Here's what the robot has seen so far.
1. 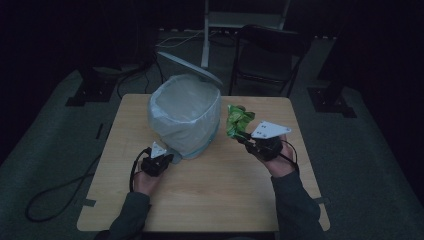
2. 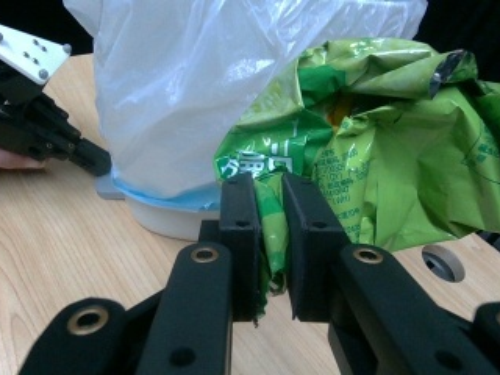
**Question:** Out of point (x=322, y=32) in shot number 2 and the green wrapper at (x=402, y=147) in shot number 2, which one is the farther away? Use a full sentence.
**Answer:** Comparing how far point (x=322, y=32) in shot number 2 and the green wrapper at (x=402, y=147) in shot number 2 are from the camera, the farther is point (x=322, y=32) in shot number 2.

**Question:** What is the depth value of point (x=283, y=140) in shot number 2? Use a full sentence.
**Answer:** The range from the camera to point (x=283, y=140) in shot number 2 is 12.1 cm.

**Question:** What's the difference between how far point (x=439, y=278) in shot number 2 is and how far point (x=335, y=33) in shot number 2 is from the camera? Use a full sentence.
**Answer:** Relative to point (x=335, y=33) in shot number 2, point (x=439, y=278) in shot number 2 is further back by 19.9 cm.

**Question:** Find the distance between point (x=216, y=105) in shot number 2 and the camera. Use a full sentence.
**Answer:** Looking through the camera, point (x=216, y=105) in shot number 2 is about 19.0 cm away.

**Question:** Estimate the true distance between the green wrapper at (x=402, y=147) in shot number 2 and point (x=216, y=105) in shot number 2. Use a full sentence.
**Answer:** The real-world distance between the green wrapper at (x=402, y=147) in shot number 2 and point (x=216, y=105) in shot number 2 is approximately 10.6 cm.

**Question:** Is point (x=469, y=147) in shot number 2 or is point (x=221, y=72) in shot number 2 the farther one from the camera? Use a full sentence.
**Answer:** Ranking point (x=469, y=147) in shot number 2 and point (x=221, y=72) in shot number 2 by depth, the farther comes out as point (x=221, y=72) in shot number 2.

